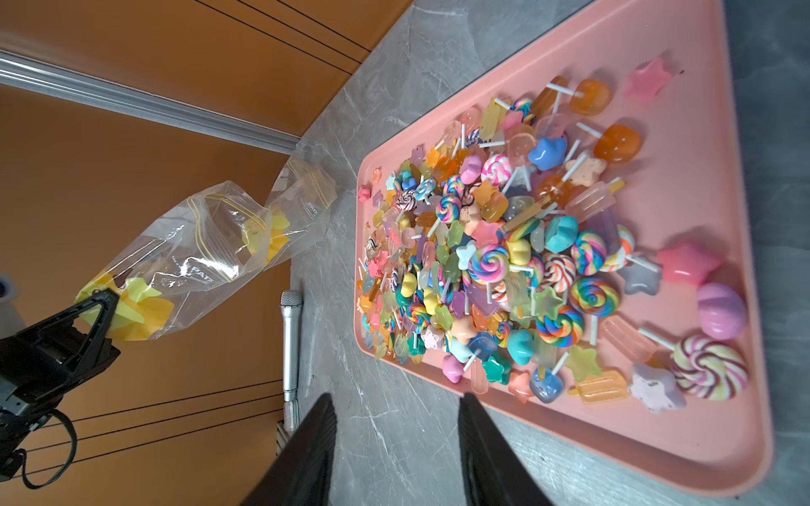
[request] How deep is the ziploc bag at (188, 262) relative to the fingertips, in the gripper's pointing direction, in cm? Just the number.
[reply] 22.2
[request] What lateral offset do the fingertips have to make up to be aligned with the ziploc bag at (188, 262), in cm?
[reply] left by 24.3
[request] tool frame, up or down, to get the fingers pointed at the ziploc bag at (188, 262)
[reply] down
